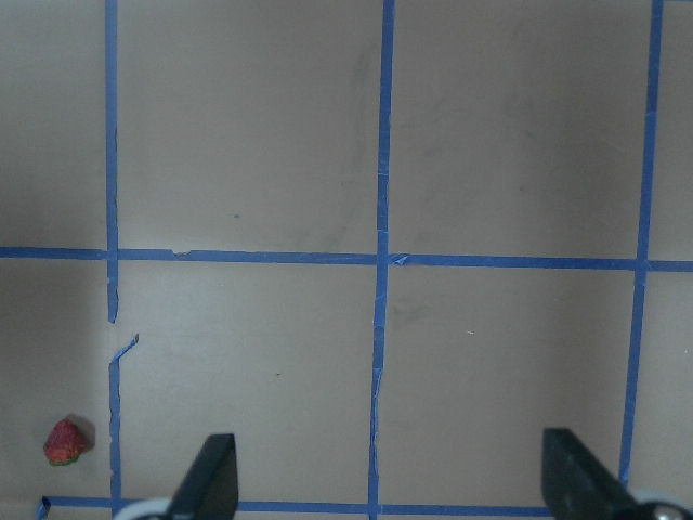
Q: Under 45 inches from the camera, the point at [134, 368]? Reply YES or NO.
A: YES
Q: So how far away from us is the point at [360, 415] in this picture? Reply in plain English.
A: 18.5 inches from the camera.
Q: From where this photo was taken, how far away is the point at [667, 180]? Reply in plain English.
A: It's roughly 17.8 inches from the lens.
